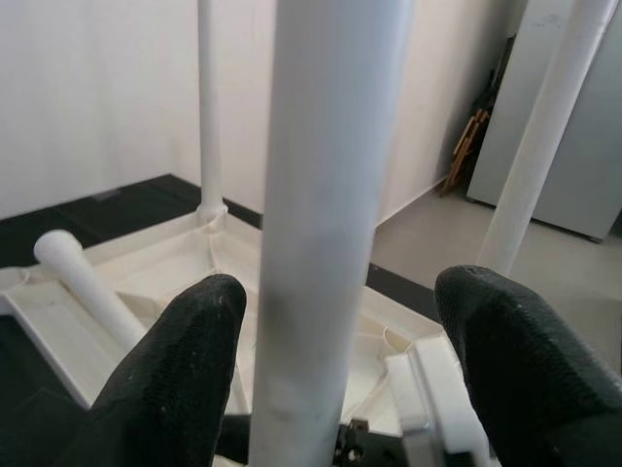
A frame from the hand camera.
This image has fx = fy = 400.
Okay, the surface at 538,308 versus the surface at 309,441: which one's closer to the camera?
The surface at 538,308 is closer to the camera.
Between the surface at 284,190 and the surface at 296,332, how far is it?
Best guess: 0.035 metres.
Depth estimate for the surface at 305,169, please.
Approximately 0.083 metres.
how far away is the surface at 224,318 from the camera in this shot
Maybe 0.082 metres.
